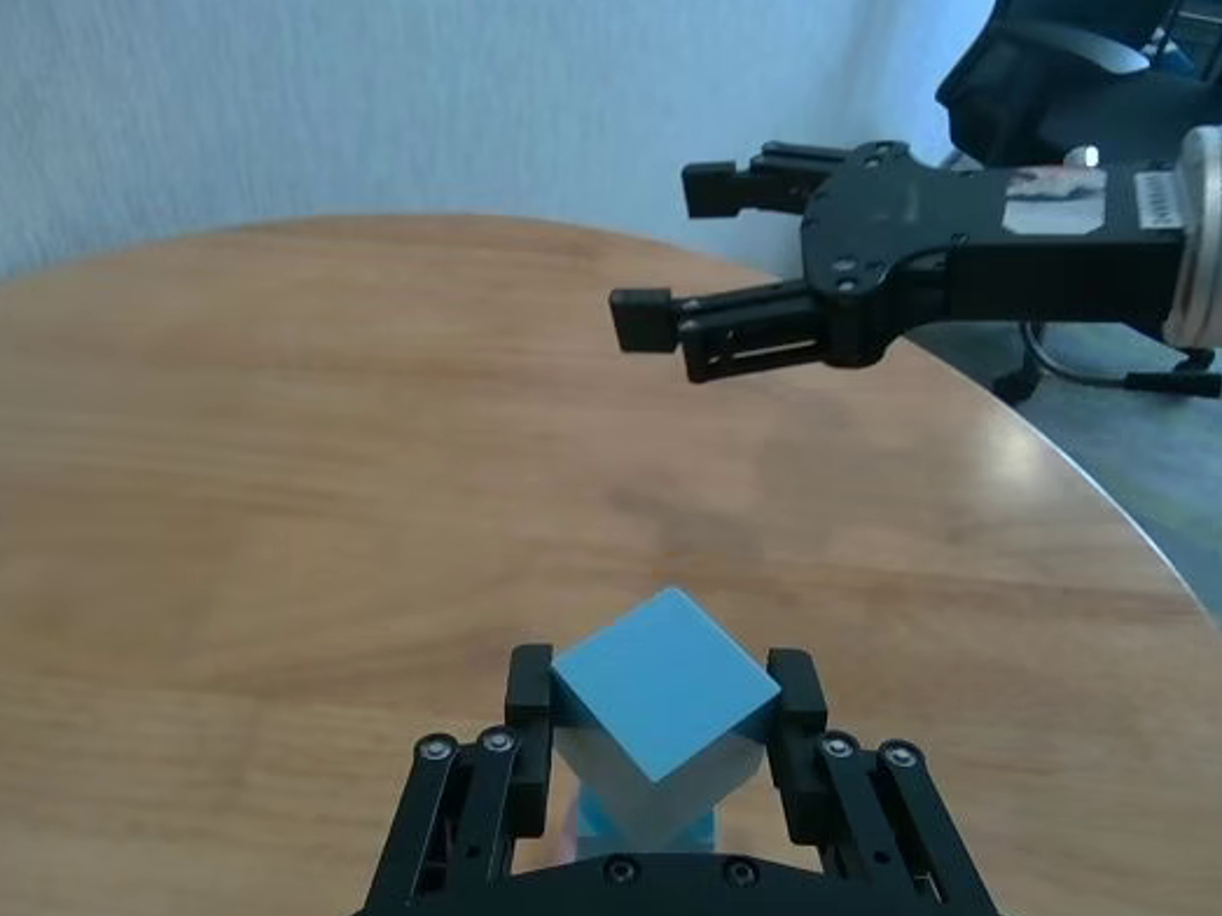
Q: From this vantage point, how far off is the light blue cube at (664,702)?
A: The light blue cube at (664,702) lies at roughly 16.0 centimetres from the camera.
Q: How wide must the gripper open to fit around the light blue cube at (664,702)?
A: The light blue cube at (664,702) is roughly 3.9 centimetres across.
